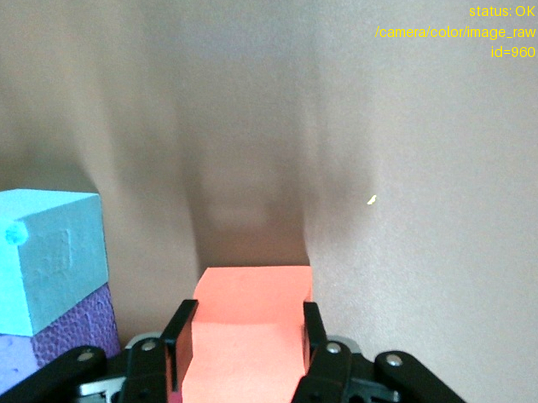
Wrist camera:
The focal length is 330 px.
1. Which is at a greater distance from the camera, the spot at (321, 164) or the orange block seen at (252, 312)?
The spot at (321, 164) is the more distant one.
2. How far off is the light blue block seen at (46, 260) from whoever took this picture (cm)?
The camera is 16.2cm from the light blue block seen at (46, 260).
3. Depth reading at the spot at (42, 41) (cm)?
18.7cm or so.
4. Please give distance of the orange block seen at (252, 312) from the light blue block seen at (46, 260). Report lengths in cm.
Looks like 10.5cm.
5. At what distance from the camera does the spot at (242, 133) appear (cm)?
Estimated at 18.2cm.
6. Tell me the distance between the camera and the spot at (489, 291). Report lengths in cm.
Depth: 18.1cm.
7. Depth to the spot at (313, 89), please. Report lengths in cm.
17.2cm.
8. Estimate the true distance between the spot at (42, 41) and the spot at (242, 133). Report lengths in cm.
About 12.6cm, straight-line.
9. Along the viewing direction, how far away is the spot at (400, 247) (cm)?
It's about 18.2cm away.
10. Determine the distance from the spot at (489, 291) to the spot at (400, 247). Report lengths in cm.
5.5cm or so.
